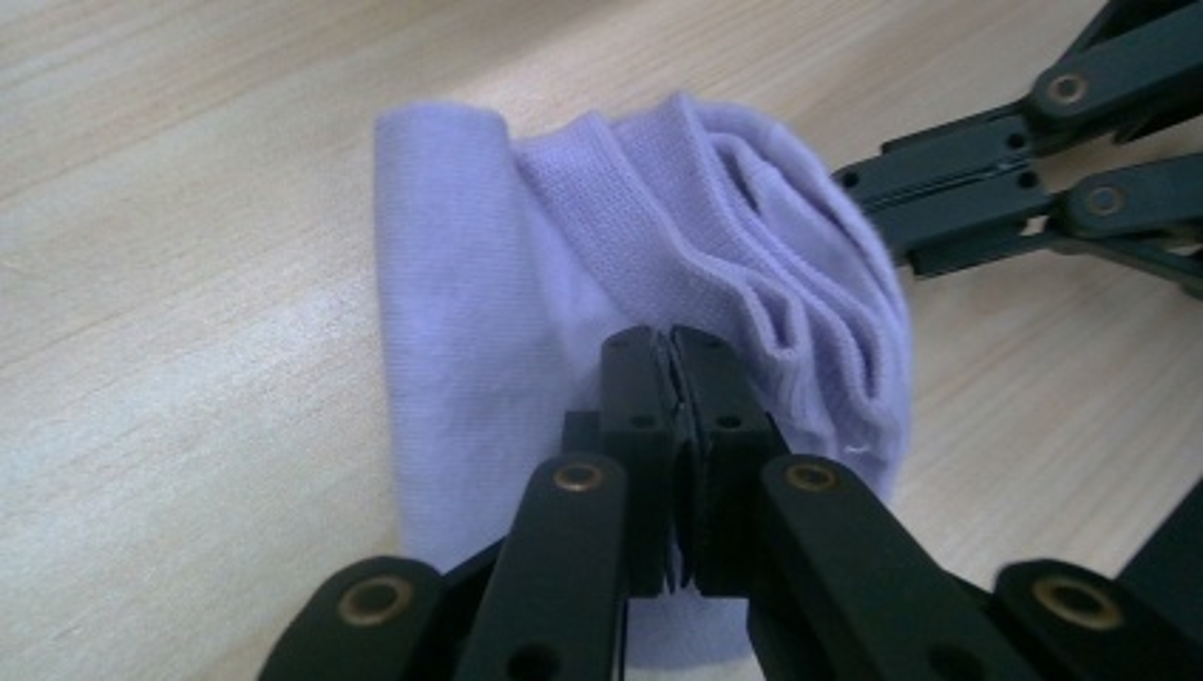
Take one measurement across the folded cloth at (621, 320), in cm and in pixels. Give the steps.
Actual size ≈ 7.6 cm
Edges: (385, 340), (903, 298)
Size in pixels = √((903 - 385)² + (340 - 298)²) = 520 px
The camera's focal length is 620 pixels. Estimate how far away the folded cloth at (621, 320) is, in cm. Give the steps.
Depth = focal length · actual size / size in pixels = 620 · 7.6 / 520 = 9.1 cm
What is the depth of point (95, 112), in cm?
10.7
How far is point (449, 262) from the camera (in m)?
0.084
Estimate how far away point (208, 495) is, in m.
0.104
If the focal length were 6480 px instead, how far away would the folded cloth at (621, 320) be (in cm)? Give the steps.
Depth = focal length · actual size / size in pixels = 6480 · 7.6 / 520 = 94.7 cm
